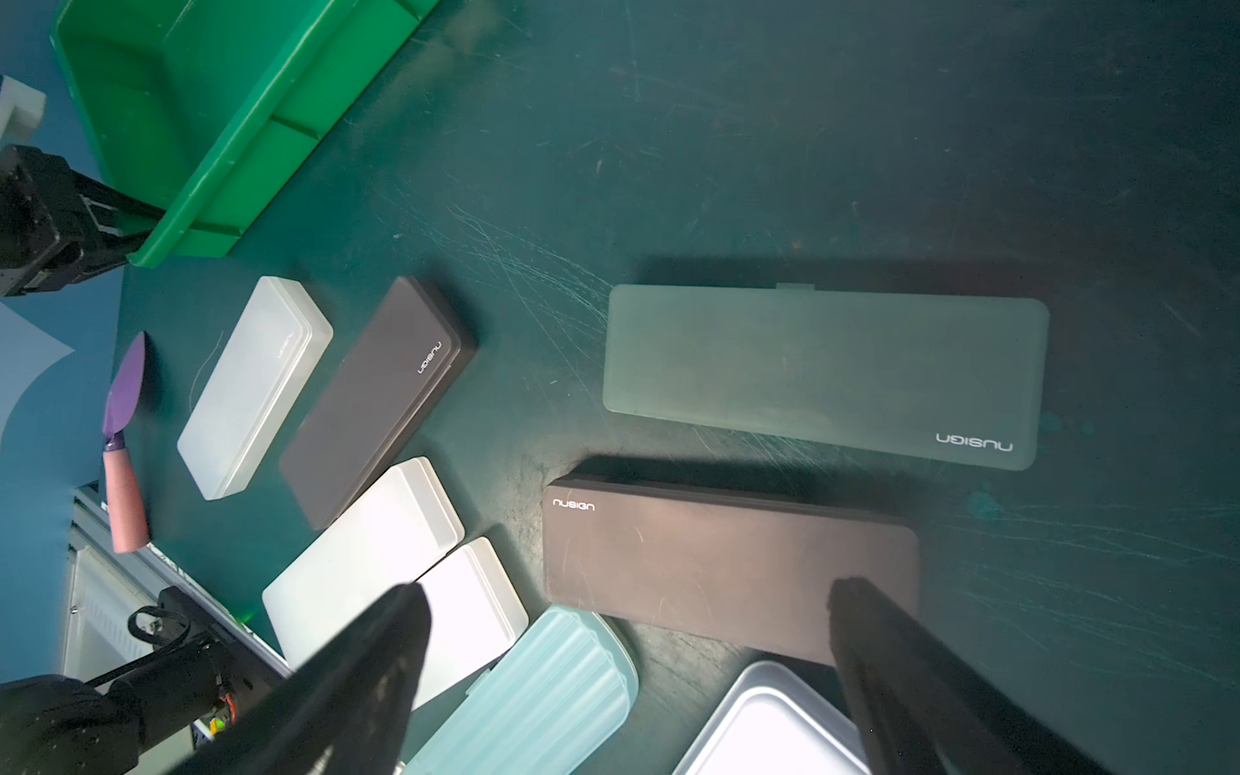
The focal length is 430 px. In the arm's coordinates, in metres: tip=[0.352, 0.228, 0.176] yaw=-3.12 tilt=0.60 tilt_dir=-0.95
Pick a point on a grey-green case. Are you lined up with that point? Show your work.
Grey-green case: pixel (888, 372)
Going straight down, the gripper lands at: (723, 472)
Gap right in the picture ≈ 0.077 m
Gap up in the picture ≈ 0.052 m
Picture right, in the arm's axes = (cos(yaw), sin(yaw)) = (cos(-3.12), sin(-3.12)) = (-1.000, -0.022)
Picture up, in the arm's axes = (-sin(yaw), cos(yaw)) = (0.022, -1.000)
Move = gap right · picture right + gap up · picture up = 0.077 · (-1.000, -0.022) + 0.052 · (0.022, -1.000) = (-0.076, -0.054) m
New position = tip + move = (0.352, 0.228) + (-0.076, -0.054) = (0.276, 0.174) m
Length of the move = √((-0.076)² + (-0.054)²) = 0.093 m
Lined up (within 0.02 m)? 0.093 ≥ 0.02, so no
